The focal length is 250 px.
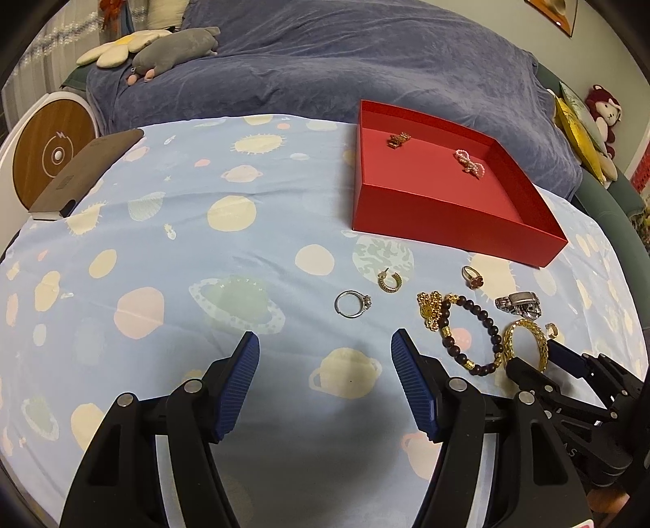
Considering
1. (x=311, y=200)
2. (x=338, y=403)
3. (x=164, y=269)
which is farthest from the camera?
(x=311, y=200)

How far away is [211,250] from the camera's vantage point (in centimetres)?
18.4

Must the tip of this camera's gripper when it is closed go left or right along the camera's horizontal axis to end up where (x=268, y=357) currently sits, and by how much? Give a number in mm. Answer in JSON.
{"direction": "left", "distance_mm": 35}

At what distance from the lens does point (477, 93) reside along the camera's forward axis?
740 millimetres

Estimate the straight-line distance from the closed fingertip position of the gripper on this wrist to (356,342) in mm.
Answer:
35

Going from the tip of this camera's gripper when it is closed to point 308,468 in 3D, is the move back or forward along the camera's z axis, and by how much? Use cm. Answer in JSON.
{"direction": "back", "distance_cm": 2.1}

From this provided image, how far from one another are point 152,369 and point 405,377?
151 millimetres

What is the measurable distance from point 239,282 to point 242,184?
11.4cm

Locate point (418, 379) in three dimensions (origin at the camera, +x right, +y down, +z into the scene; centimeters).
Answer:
(3.2, 3.7, 7.9)

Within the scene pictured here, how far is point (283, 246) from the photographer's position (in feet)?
0.639

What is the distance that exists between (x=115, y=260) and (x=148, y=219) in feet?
0.172

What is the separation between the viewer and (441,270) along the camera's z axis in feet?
0.654

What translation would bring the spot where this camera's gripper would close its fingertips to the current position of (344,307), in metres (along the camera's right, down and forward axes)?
(0.013, -0.011, 0.040)

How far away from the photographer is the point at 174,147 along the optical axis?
0.887 ft

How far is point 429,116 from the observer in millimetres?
310

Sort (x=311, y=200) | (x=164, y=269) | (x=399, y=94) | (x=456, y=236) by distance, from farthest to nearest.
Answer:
1. (x=399, y=94)
2. (x=311, y=200)
3. (x=456, y=236)
4. (x=164, y=269)

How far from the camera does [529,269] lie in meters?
0.217

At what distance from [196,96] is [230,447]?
0.936 m

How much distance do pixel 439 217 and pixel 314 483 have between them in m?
0.207

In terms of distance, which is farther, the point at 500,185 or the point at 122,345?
the point at 500,185

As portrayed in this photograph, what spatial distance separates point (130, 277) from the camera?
6.30 inches

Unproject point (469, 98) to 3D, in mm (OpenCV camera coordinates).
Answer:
(559, -686, 693)

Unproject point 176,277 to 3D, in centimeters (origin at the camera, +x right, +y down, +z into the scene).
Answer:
(-11.4, 0.3, 16.7)

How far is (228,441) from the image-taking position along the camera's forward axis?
112 mm

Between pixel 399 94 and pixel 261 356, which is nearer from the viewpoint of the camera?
pixel 261 356

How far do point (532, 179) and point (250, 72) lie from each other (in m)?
1.121

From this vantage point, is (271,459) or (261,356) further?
(261,356)
